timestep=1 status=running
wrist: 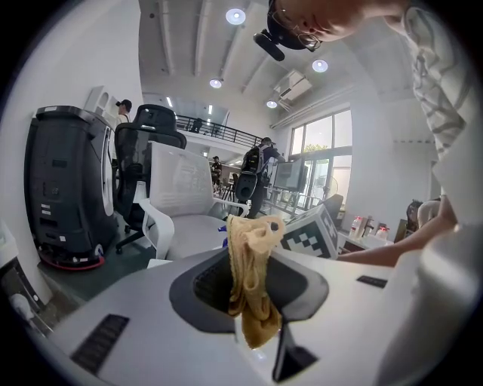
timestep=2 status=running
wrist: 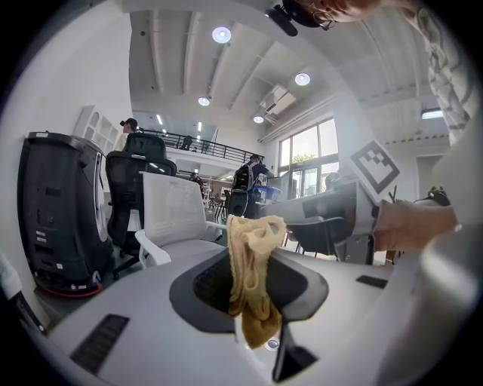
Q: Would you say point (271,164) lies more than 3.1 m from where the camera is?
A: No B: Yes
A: B
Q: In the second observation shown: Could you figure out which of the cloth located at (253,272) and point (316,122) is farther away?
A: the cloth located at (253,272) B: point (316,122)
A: B
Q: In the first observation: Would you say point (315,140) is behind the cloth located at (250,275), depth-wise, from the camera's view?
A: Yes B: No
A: A
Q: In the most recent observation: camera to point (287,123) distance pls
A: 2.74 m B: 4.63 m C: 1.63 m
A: B
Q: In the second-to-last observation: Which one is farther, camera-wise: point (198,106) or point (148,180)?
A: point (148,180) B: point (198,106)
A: B
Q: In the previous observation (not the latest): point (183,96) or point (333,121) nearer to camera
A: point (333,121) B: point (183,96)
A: A
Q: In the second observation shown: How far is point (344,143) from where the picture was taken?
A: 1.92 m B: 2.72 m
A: B
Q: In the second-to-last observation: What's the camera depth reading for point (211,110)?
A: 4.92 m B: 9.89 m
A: A
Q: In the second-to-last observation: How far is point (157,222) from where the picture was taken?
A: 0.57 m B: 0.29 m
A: B
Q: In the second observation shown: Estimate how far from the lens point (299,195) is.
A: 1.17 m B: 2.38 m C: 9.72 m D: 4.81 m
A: D
